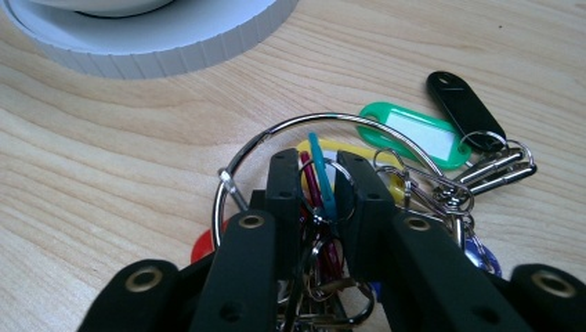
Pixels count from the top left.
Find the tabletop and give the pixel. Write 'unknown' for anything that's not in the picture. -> <140, 139>
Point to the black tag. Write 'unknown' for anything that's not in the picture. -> <462, 105>
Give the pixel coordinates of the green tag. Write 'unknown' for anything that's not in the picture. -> <416, 134>
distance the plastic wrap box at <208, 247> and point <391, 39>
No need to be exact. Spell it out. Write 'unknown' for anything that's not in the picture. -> unknown
